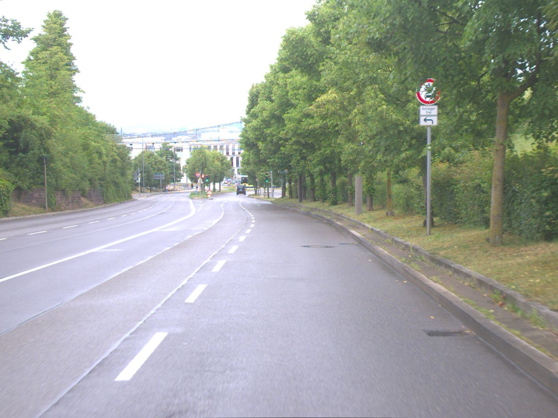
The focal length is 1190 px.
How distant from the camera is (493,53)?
1994 centimetres

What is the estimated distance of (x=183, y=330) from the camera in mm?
12387

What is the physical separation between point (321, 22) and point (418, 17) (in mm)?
40598

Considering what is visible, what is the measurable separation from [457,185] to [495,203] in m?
5.21

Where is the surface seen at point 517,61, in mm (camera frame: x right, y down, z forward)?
(4081, -2514, 20383)

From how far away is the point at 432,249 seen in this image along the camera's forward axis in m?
22.1

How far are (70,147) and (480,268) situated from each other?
4985cm

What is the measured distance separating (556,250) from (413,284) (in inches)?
98.4

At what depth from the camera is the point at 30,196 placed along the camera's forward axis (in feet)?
198

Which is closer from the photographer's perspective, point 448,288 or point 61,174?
point 448,288

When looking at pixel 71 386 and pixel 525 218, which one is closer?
pixel 71 386

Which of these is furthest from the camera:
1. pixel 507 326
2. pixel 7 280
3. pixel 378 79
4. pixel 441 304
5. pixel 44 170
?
pixel 44 170

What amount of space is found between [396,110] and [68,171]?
37.7 m

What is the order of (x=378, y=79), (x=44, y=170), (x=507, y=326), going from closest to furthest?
(x=507, y=326) → (x=378, y=79) → (x=44, y=170)

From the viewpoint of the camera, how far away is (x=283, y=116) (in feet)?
225

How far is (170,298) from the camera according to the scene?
16.1 m

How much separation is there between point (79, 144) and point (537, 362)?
206 feet

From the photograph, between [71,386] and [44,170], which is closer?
[71,386]

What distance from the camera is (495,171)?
25386 mm

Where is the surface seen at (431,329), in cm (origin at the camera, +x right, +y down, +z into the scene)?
(163, 127, 1275)

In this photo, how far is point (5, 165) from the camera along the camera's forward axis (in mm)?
49754

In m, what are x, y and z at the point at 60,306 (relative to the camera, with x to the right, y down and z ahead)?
(-2.72, 1.21, 14.95)

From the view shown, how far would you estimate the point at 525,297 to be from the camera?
1289 cm
